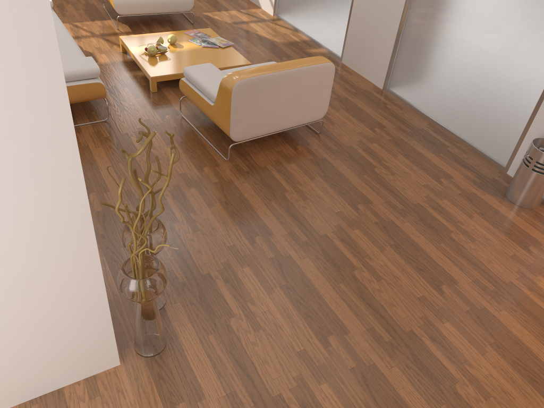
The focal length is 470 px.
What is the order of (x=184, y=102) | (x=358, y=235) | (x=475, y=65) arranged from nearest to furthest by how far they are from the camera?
(x=358, y=235) → (x=475, y=65) → (x=184, y=102)

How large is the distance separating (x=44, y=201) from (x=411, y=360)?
182 centimetres

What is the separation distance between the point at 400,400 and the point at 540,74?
253 centimetres

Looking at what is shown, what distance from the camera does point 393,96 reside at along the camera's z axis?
4646 millimetres

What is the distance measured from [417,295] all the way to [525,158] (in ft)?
4.95

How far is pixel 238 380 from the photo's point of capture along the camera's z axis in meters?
2.16

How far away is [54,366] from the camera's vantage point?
1.95 meters

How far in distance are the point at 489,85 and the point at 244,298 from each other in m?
2.64

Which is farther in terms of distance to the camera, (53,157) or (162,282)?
(162,282)

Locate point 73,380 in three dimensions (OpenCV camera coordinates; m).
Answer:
(-0.87, 0.77, 2.06)

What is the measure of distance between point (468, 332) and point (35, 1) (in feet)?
7.90

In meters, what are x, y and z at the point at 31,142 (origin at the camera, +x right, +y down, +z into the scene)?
(-0.68, -0.18, 1.34)

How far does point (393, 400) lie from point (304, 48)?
4228mm

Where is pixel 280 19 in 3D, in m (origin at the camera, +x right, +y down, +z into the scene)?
(0.11, -2.38, 6.07)

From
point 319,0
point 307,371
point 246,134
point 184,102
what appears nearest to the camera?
point 307,371

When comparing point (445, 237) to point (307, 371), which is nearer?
point (307, 371)

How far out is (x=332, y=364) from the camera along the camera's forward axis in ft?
7.43

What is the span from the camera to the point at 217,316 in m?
2.42

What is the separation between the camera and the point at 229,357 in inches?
88.3

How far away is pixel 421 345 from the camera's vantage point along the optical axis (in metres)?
2.40

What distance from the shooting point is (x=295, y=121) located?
11.9 feet

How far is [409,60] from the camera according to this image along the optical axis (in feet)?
14.3

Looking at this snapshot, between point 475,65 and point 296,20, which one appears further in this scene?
point 296,20
